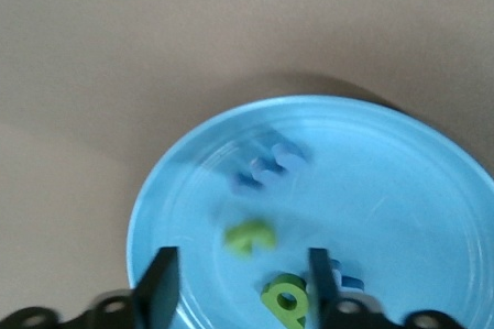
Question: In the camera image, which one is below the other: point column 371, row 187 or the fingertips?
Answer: the fingertips

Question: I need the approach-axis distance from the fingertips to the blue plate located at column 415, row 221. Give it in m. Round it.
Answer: 0.05

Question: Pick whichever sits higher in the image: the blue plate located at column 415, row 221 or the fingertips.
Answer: the blue plate located at column 415, row 221

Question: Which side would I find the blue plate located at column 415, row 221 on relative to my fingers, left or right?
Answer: right

